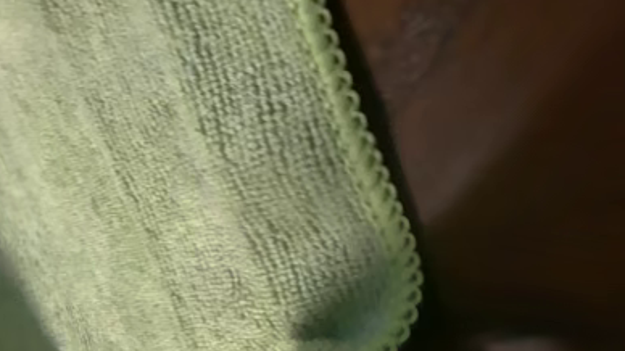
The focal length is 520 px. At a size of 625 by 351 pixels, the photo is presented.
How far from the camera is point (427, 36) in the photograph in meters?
0.064

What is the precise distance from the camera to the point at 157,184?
0.357 feet

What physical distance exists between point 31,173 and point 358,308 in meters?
0.110

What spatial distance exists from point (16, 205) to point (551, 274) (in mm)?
156

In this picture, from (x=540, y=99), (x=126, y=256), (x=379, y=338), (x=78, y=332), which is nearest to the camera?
(x=540, y=99)

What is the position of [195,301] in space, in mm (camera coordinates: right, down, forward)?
(-26, 28, 115)

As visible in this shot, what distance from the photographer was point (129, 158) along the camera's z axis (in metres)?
0.112

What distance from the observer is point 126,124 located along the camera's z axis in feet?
0.355

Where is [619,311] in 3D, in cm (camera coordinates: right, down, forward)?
(3.6, 1.6, 6.1)

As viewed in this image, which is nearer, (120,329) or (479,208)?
(479,208)

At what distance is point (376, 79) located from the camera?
7.0 cm

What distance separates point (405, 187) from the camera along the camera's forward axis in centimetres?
7.3

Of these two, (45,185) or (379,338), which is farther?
(45,185)

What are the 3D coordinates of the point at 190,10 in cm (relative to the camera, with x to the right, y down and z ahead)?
(-2.0, -2.6, 8.5)

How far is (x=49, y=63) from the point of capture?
0.389 ft

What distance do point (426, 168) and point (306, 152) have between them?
0.063ft

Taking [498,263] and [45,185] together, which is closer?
[498,263]

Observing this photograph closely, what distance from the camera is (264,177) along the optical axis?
0.289 ft

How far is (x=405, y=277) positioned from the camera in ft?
0.250

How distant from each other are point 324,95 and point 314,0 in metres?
0.013

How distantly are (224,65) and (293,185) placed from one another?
0.88 inches

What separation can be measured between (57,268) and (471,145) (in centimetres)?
13.9

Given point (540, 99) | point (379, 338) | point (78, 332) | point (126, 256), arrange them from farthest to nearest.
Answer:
point (78, 332)
point (126, 256)
point (379, 338)
point (540, 99)
